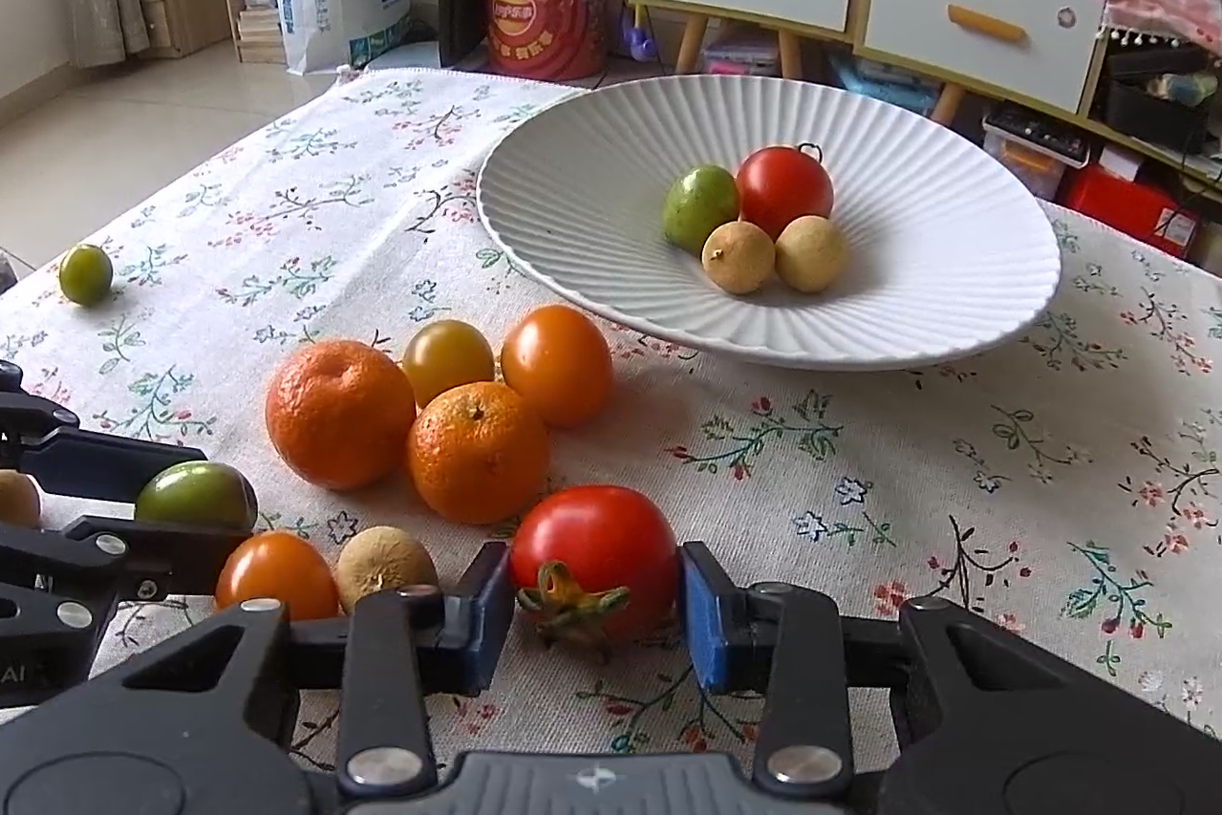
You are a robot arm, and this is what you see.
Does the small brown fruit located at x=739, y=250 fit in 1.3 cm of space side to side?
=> No.
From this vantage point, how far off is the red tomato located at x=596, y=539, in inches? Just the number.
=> 5.1
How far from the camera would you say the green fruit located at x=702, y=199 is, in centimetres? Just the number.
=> 24.5
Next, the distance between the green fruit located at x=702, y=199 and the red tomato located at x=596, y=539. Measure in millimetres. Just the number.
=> 155
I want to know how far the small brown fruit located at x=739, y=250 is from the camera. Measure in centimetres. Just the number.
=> 23.1
